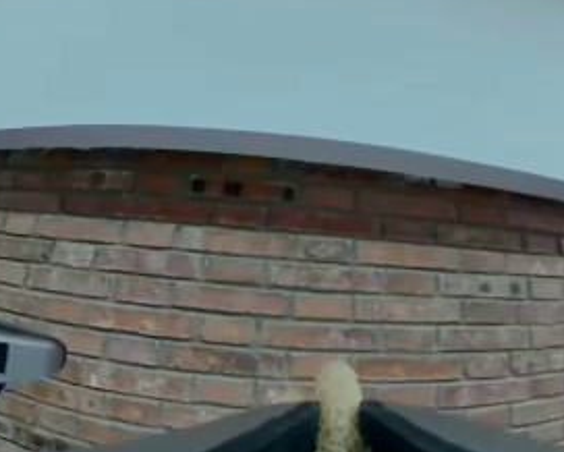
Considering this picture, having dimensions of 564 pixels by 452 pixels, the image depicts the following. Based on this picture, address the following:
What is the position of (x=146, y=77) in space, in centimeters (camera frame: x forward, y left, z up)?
(59.4, 27.7, 29.5)

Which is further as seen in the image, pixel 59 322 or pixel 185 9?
pixel 185 9

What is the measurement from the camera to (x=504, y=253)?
61.2cm

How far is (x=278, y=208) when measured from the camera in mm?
655

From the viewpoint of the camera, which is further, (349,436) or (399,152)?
(399,152)

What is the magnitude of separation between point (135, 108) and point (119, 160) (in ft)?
0.565

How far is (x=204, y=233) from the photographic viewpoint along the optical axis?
2.110 ft

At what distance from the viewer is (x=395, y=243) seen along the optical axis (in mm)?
627

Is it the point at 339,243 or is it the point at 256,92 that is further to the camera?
the point at 339,243

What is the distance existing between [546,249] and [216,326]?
31.33 inches

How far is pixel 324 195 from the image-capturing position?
661mm

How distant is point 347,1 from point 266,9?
194 millimetres

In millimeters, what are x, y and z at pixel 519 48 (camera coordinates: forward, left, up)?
(630, -608, 493)

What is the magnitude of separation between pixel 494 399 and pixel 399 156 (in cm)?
56.1

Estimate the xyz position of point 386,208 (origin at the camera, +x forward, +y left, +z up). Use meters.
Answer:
(0.650, -0.225, 0.040)

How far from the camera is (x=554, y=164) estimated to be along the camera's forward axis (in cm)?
52.8

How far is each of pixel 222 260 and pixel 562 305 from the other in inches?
32.12

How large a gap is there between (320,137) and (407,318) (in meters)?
0.393

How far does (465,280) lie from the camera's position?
1.962 feet

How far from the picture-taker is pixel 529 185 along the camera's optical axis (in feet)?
1.858

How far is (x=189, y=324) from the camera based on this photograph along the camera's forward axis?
23.23 inches
